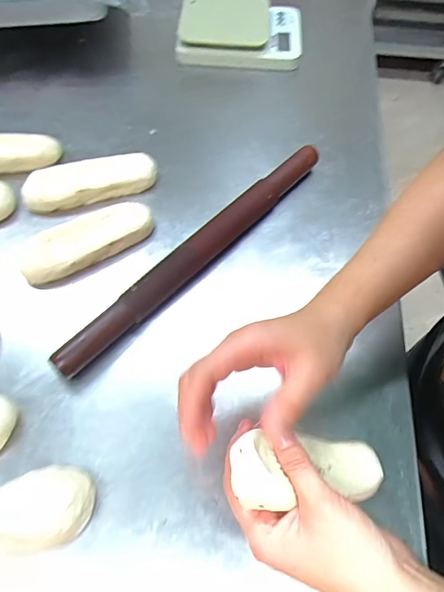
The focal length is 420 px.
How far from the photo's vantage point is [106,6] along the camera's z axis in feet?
2.038

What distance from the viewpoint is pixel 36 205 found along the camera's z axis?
0.508 m

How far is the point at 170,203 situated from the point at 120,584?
15.31 inches

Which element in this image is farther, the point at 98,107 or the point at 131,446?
the point at 98,107

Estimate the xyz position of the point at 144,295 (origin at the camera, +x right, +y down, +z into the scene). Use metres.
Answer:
(-0.079, -0.001, 0.424)

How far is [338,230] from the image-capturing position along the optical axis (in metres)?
0.495

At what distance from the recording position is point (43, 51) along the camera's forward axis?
2.255 ft

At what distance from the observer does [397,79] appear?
2.012 metres

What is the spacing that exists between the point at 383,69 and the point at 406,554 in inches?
87.09

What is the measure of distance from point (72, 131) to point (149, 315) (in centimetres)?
33.7

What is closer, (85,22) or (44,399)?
(44,399)

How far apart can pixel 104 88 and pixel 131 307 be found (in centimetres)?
41.8

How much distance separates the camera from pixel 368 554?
9.27 inches

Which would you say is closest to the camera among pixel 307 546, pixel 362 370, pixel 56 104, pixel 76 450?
pixel 307 546

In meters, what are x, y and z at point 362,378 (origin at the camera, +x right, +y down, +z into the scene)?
(0.136, 0.079, 0.403)

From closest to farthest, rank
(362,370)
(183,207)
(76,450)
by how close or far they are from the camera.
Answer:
(76,450) → (362,370) → (183,207)

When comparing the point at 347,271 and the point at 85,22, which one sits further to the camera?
the point at 85,22

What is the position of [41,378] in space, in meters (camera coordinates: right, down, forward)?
(-0.172, 0.079, 0.399)

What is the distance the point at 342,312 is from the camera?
0.308 meters

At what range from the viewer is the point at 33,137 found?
0.554 metres

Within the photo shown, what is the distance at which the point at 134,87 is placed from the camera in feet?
2.164

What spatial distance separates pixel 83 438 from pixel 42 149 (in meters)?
0.384

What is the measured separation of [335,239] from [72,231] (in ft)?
0.976
